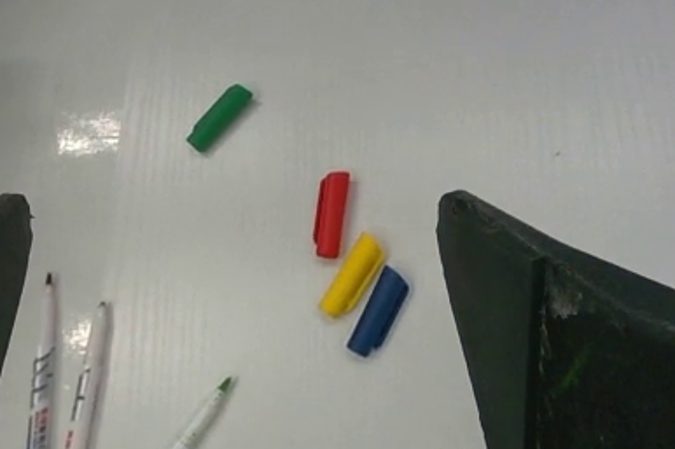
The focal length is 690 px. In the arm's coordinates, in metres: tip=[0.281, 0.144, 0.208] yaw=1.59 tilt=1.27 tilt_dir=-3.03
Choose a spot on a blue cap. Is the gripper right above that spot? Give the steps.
Blue cap: at (390, 290)
Where the gripper would land: (357, 308)
Offset right in the image ≈ 0.016 m
Offset up in the image ≈ 0.007 m
Image right, in the arm's axes = (cos(yaw), sin(yaw)) = (cos(1.59), sin(1.59)) = (-0.019, 1.000)
Image up, in the arm's axes = (-sin(yaw), cos(yaw)) = (-1.000, -0.019)
Move = offset right × image right + offset up × image up = 0.016 × (-0.019, 1.000) + 0.007 × (-1.000, -0.019) = (-0.007, 0.016) m
Goal = tip + move = (0.281, 0.144) + (-0.007, 0.016) = (0.274, 0.160) m
Distance to move = √((-0.007)² + 0.016²) = 0.017 m
Lined up (within 0.02 m)? 0.017 < 0.02, so yes
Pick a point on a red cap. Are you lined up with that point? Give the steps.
Red cap: at (336, 186)
Where the gripper would land: (357, 308)
Offset right in the image ≈ -0.006 m
Offset up in the image ≈ 0.057 m
Image right, in the arm's axes = (cos(yaw), sin(yaw)) = (cos(1.59), sin(1.59)) = (-0.019, 1.000)
Image up, in the arm's axes = (-sin(yaw), cos(yaw)) = (-1.000, -0.019)
Move = offset right × image right + offset up × image up = -0.006 × (-0.019, 1.000) + 0.057 × (-1.000, -0.019) = (-0.057, -0.007) m
Goal = tip + move = (0.281, 0.144) + (-0.057, -0.007) = (0.224, 0.137) m
Distance to move = √((-0.057)² + (-0.007)²) = 0.057 m
Lined up (within 0.02 m)? 0.057 ≥ 0.02, so no
